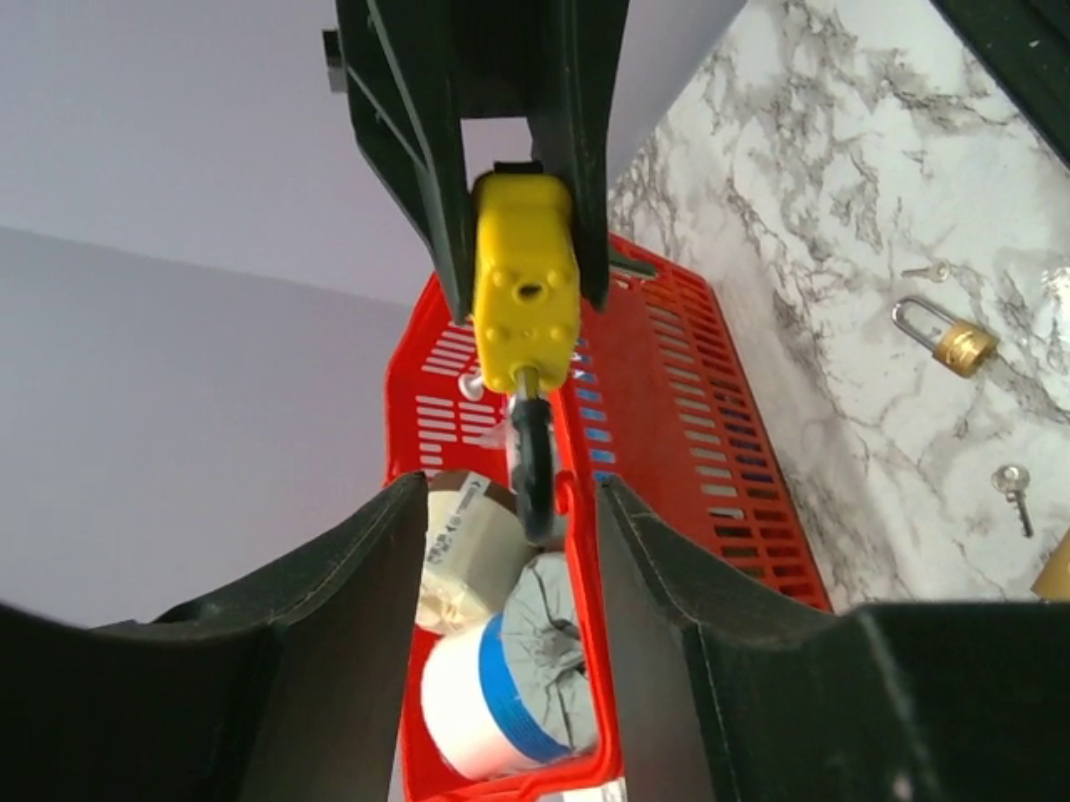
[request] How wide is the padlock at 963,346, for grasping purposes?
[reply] 2.6 centimetres
